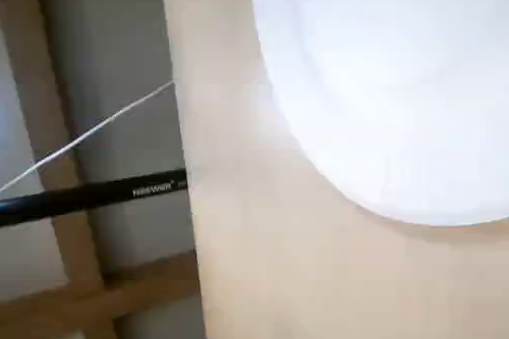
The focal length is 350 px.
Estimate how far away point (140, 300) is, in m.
0.81
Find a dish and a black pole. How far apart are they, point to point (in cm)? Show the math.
Dish: at (432, 71), depth: about 12.0 cm
Black pole: at (87, 195), depth: about 39.0 cm
Difference in the image plane: about 25.9 cm
Depth difference = 39.0 - 12.0 = 27.0 cm
Straight-line distance = sqrt(difference in the image plane^2 + depth difference^2) = sqrt(25.9^2 + 27.0^2) = 37.4 cm
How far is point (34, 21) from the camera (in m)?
0.62
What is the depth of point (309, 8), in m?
0.16
